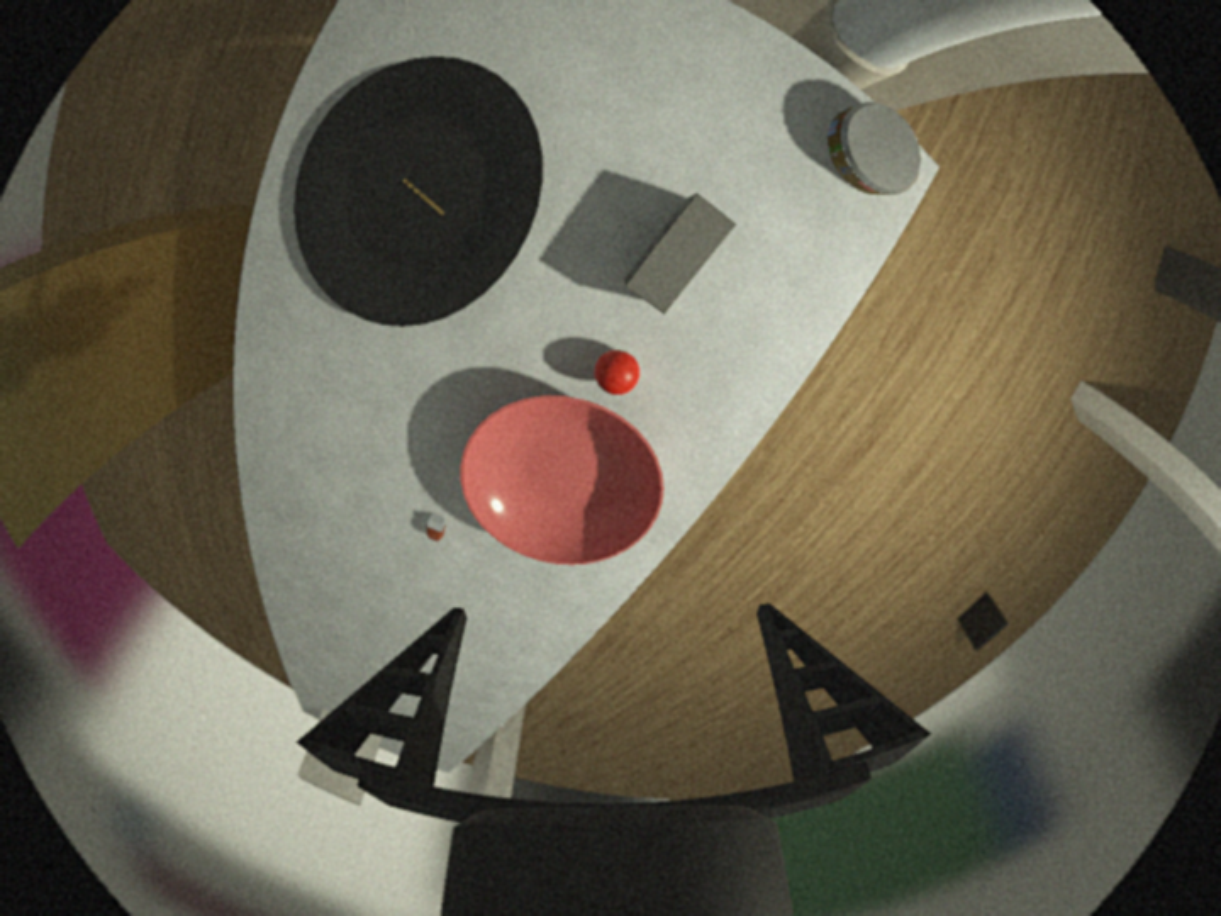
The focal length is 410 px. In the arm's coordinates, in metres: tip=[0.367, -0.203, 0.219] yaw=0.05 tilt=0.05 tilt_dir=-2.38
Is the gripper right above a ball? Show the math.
Ball: pixel (616, 372)
Where the gripper would land: (618, 375)
Error right in the picture ≈ -0.002 m
Error up in the picture ≈ 0.003 m
Picture right, in the arm's axes = (cos(yaw), sin(yaw)) = (cos(0.05), sin(0.05)) = (0.999, 0.050)
Picture up, in the arm's axes = (-sin(yaw), cos(yaw)) = (-0.050, 0.999)
Move = error right · picture right + error up · picture up = -0.002 · (0.999, 0.050) + 0.003 · (-0.050, 0.999) = (-0.002, 0.003) m
New position = tip + move = (0.367, -0.203) + (-0.002, 0.003) = (0.365, -0.200) m
Distance to move = √((-0.002)² + 0.003²) = 0.004 m
Lined up (within 0.02 m)? 0.004 < 0.02, so yes
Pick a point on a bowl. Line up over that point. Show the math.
Bowl: pixel (562, 480)
Where the gripper would land: (618, 375)
Error right in the picture ≈ -0.059 m
Error up in the picture ≈ -0.127 m
Picture right, in the arm's axes = (cos(yaw), sin(yaw)) = (cos(0.05), sin(0.05)) = (0.999, 0.050)
Picture up, in the arm's axes = (-sin(yaw), cos(yaw)) = (-0.050, 0.999)
Move = error right · picture right + error up · picture up = -0.059 · (0.999, 0.050) + (-0.127) · (-0.050, 0.999) = (-0.053, -0.130) m
New position = tip + move = (0.367, -0.203) + (-0.053, -0.130) = (0.314, -0.333) m
Distance to move = √((-0.053)² + (-0.130)²) = 0.140 m
Already lined up (within 0.02 m)? 0.140 ≥ 0.02, so no
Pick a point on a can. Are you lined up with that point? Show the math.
Can: pixel (874, 150)
Where the gripper would land: (618, 375)
Error right in the picture ≈ 0.209 m
Error up in the picture ≈ 0.211 m
Picture right, in the arm's axes = (cos(yaw), sin(yaw)) = (cos(0.05), sin(0.05)) = (0.999, 0.050)
Picture up, in the arm's axes = (-sin(yaw), cos(yaw)) = (-0.050, 0.999)
Move = error right · picture right + error up · picture up = 0.209 · (0.999, 0.050) + 0.211 · (-0.050, 0.999) = (0.198, 0.221) m
New position = tip + move = (0.367, -0.203) + (0.198, 0.221) = (0.565, 0.018) m
Distance to move = √(0.198² + 0.221²) = 0.297 m
Lined up (within 0.02 m)? 0.297 ≥ 0.02, so no
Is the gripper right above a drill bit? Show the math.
Drill bit: pixel (424, 197)
Where the gripper would land: (618, 375)
Error right in the picture ≈ -0.164 m
Error up in the picture ≈ 0.161 m
Picture right, in the arm's axes = (cos(yaw), sin(yaw)) = (cos(0.05), sin(0.05)) = (0.999, 0.050)
Picture up, in the arm's axes = (-sin(yaw), cos(yaw)) = (-0.050, 0.999)
Move = error right · picture right + error up · picture up = -0.164 · (0.999, 0.050) + 0.161 · (-0.050, 0.999) = (-0.172, 0.153) m
New position = tip + move = (0.367, -0.203) + (-0.172, 0.153) = (0.195, -0.050) m
Distance to move = √((-0.172)² + 0.153²) = 0.230 m
Lined up (within 0.02 m)? 0.230 ≥ 0.02, so no
